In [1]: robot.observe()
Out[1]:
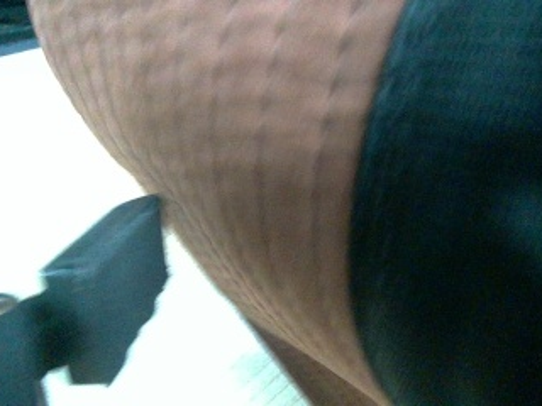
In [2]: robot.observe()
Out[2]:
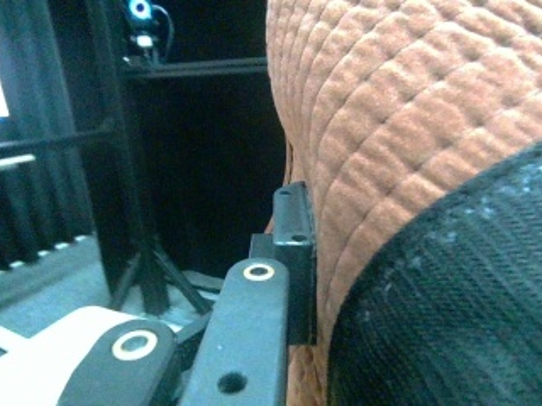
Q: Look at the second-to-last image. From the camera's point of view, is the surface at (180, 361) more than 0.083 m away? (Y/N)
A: Y.
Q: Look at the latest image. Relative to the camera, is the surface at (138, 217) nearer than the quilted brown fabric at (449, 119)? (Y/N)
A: N.
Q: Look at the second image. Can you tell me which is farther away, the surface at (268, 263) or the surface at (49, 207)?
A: Of the surface at (268, 263) and the surface at (49, 207), the more remote from the camera is the surface at (49, 207).
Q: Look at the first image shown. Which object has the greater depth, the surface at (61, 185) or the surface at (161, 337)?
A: Of the surface at (61, 185) and the surface at (161, 337), the more distant from the viewpoint is the surface at (61, 185).
